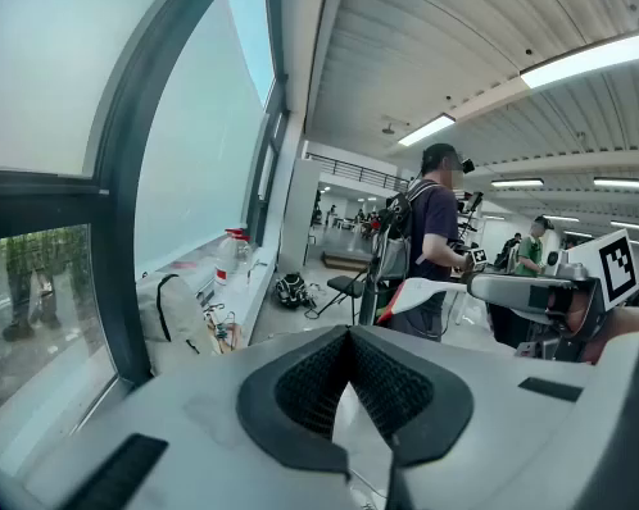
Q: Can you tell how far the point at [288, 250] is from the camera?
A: About 316.0 centimetres.
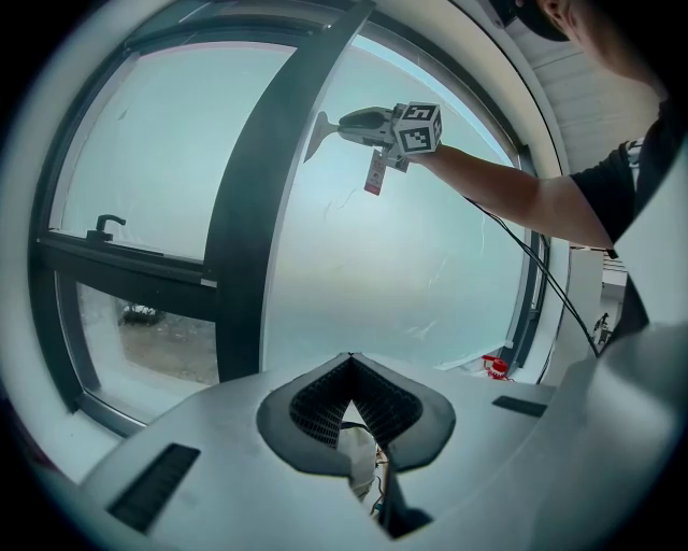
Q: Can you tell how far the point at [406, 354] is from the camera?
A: About 52.0 centimetres.
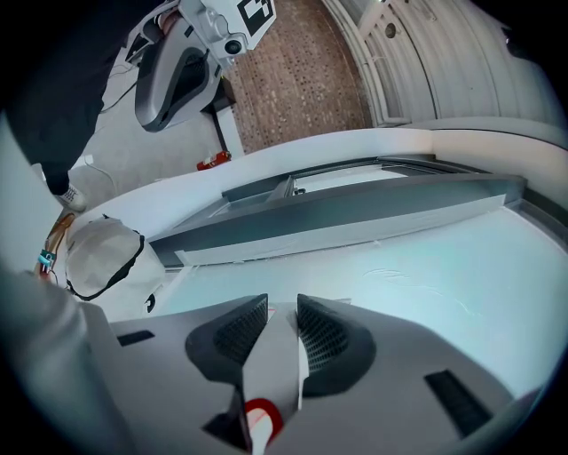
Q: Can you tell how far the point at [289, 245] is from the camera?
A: About 30.8 centimetres.
